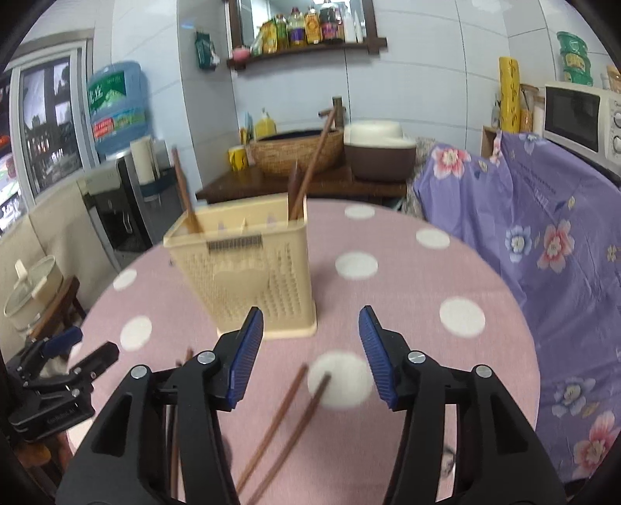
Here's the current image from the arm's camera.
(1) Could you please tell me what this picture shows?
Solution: It shows black gripper jaws with blue pads facing a round table that holds a cream plastic basket and some thin brown sticks, in a kitchen-like room with tiled walls.
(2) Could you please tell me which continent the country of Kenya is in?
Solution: Kenya is in Africa.
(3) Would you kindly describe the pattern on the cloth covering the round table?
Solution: It has large white polka dots on a pink background.
(4) Report the depth value at the cream holder near (x=245, y=272). I need it in cm.
Solution: approx. 22.2 cm
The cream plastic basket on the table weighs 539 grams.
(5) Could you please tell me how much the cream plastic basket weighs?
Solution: 539 grams
(6) The cream holder near (x=245, y=272) to the spot at pixel (x=394, y=277), how far? I need it in cm.
Solution: approx. 23.6 cm
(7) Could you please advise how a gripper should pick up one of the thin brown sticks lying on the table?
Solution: Grip it gently around the middle.
